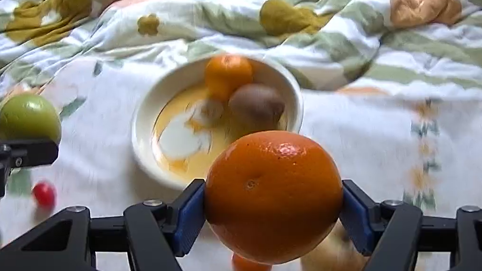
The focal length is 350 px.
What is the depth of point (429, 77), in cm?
65.7
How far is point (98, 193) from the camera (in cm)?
35.8
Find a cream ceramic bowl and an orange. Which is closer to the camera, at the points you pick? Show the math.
Cream ceramic bowl: pixel (269, 73), depth ≈ 42.2 cm
Orange: pixel (274, 188), depth ≈ 11.3 cm
Comparison: 11.3 < 42.2
Closer to the camera: orange
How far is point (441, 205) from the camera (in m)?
0.31
